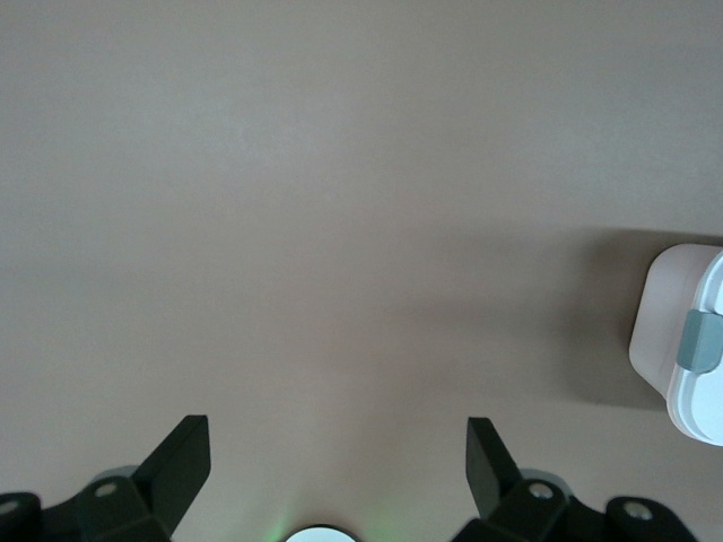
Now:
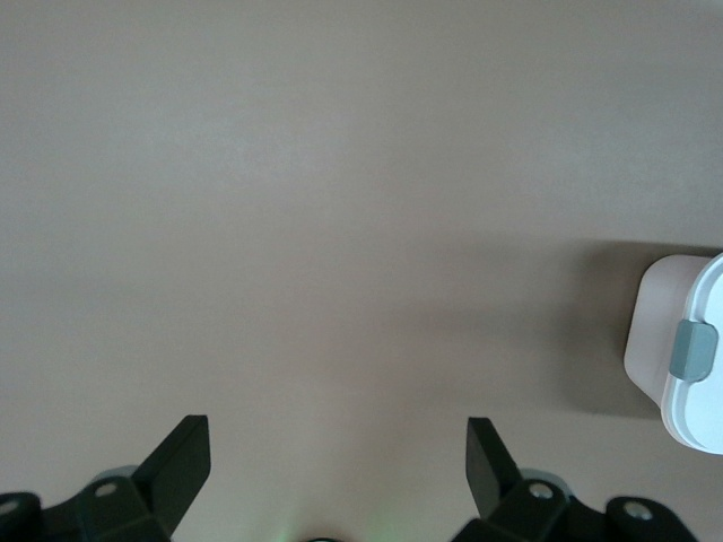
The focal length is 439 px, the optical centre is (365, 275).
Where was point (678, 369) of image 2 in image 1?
[686, 360]
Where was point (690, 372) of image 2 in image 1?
[699, 362]
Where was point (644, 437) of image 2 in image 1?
[647, 429]
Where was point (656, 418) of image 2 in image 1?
[662, 409]
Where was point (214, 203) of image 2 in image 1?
[212, 186]
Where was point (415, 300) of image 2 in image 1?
[417, 288]
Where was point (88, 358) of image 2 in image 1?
[86, 343]
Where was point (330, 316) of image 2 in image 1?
[331, 303]
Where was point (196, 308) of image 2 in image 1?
[194, 294]
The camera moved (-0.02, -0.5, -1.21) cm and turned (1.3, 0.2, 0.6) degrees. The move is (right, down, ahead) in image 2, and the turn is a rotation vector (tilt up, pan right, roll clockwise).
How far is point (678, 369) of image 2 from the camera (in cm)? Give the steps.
In image 1: (686, 360)
Lens distortion: small
Without the rotation = (686, 360) rotated by (-1.3, -0.2, -0.6) degrees = (686, 367)
Shift in x = 686 − 678 = 8 px, too small to triangulate
Depth ≈ 47.7 cm
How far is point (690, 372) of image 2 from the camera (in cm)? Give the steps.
In image 1: (699, 362)
Lens distortion: small
Without the rotation = (699, 362) rotated by (-1.3, -0.2, -0.6) degrees = (699, 369)
Shift in x = 699 − 690 = 9 px, too small to triangulate
Depth ≈ 47.0 cm
